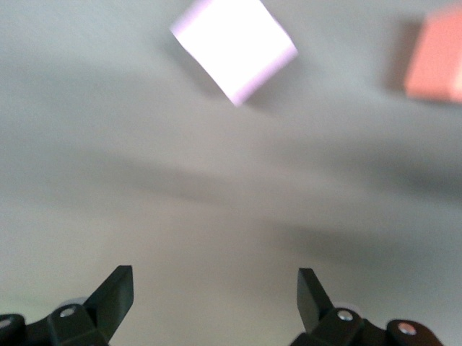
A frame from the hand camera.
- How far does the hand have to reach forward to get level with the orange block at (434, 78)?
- approx. 6.4 centimeters
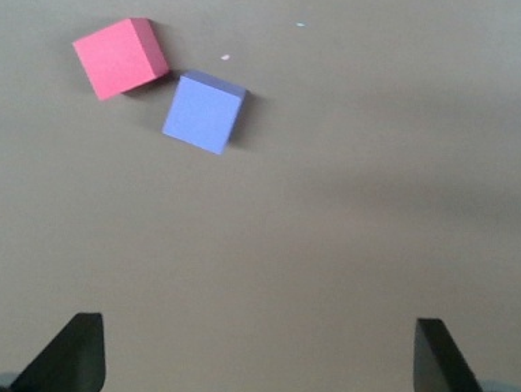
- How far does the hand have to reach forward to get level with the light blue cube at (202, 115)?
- approx. 34.2 centimeters
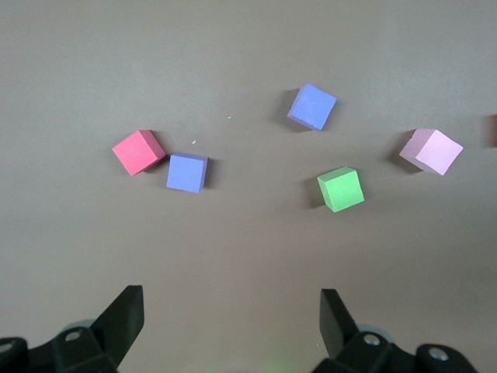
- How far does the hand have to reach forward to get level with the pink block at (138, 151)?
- approx. 37.2 centimeters
